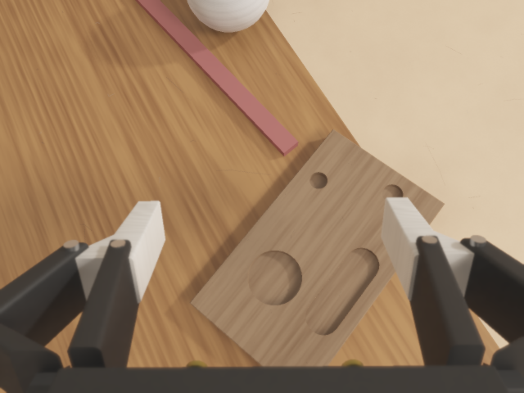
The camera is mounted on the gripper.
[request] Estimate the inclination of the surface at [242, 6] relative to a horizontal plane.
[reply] 74 degrees.
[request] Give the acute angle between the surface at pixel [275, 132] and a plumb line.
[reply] 90 degrees.
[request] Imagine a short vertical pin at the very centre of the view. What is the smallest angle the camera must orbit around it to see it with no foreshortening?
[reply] 71 degrees.
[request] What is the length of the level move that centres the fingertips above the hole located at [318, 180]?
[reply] 2 in.
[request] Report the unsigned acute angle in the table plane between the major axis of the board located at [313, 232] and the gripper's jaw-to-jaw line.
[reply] 51 degrees.
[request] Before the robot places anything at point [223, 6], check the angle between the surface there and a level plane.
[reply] 66 degrees.
